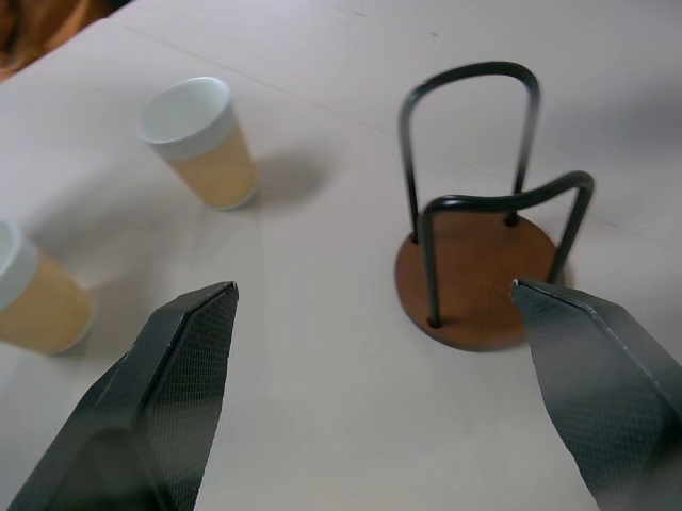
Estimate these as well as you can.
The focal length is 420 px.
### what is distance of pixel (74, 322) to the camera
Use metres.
0.296 m

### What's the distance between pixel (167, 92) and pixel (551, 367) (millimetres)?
313 mm

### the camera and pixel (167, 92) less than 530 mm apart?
yep

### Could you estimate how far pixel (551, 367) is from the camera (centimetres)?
8.6 cm

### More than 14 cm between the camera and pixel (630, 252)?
yep

